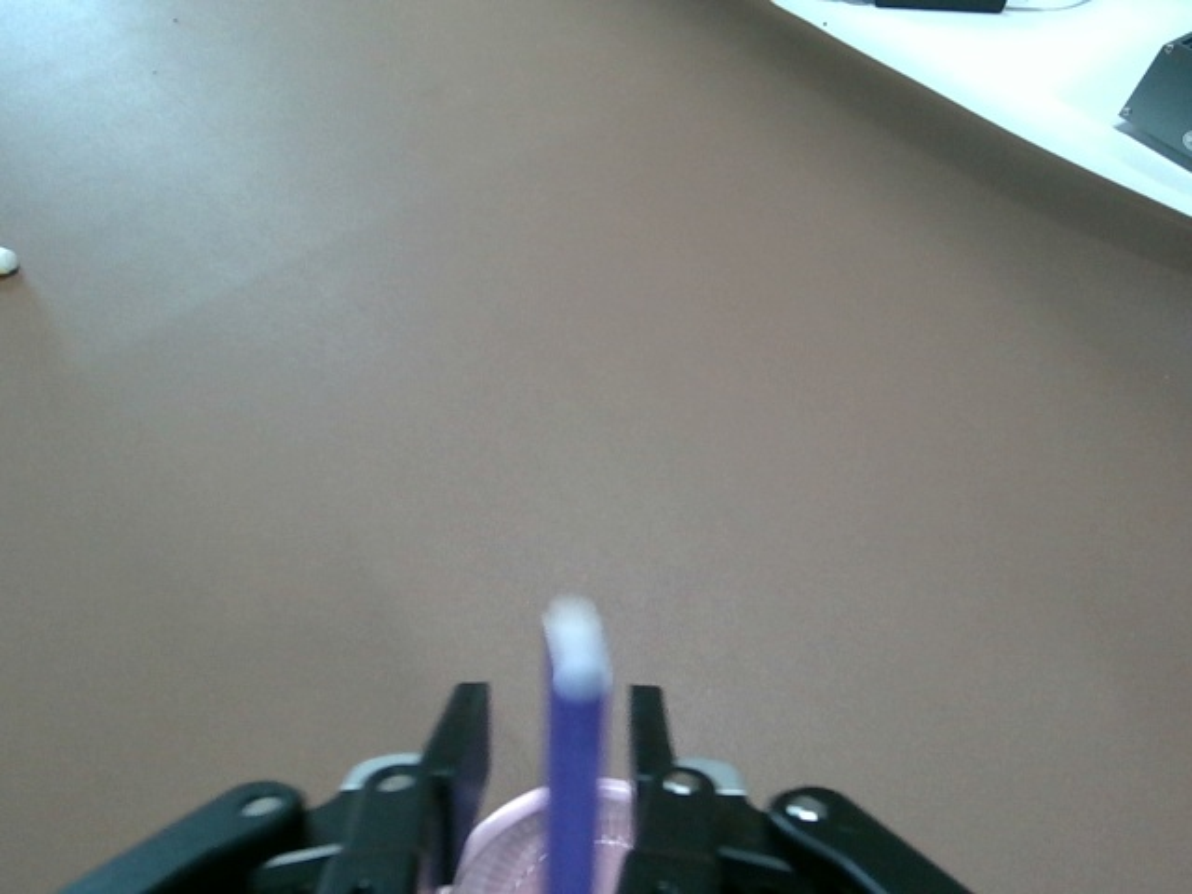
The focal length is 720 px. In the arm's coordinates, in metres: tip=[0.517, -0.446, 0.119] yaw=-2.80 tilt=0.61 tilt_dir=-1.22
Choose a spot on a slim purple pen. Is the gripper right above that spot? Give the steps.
Slim purple pen: at (574, 770)
Where the gripper would land: (556, 728)
Gap right in the image ≈ 0.005 m
Gap up in the image ≈ -0.011 m
Image right, in the arm's axes = (cos(yaw), sin(yaw)) = (cos(-2.80), sin(-2.80)) = (-0.942, -0.335)
Image up, in the arm's axes = (-sin(yaw), cos(yaw)) = (0.335, -0.942)
Move = gap right * image right + gap up * image up = 0.005 * (-0.942, -0.335) + (-0.011) * (0.335, -0.942) = (-0.008, 0.009) m
Goal = tip + move = (0.517, -0.446) + (-0.008, 0.009) = (0.509, -0.437) m
Length of the move = sqrt((-0.008)^2 + 0.009^2) = 0.012 m
Lined up (within 0.02 m)? 0.012 < 0.02, so yes
